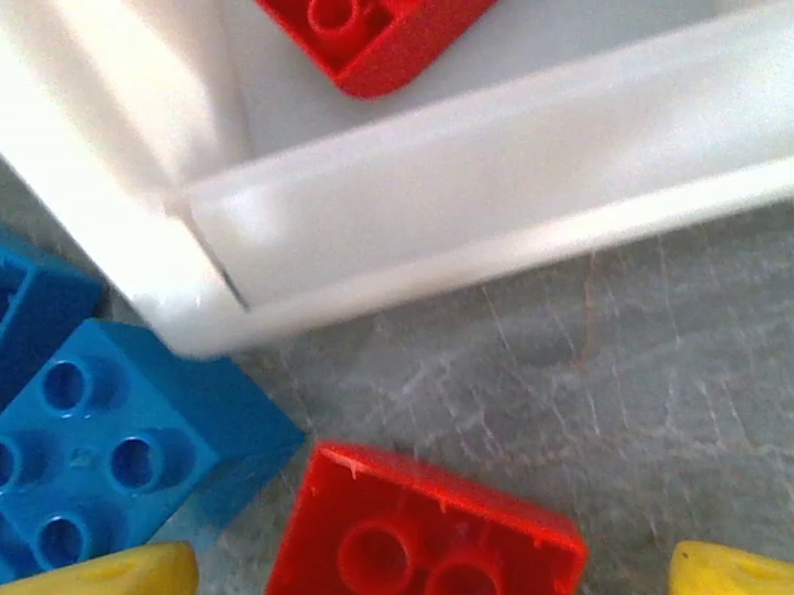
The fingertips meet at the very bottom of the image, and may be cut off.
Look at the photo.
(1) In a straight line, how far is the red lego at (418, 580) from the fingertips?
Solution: 7 mm from the fingertips.
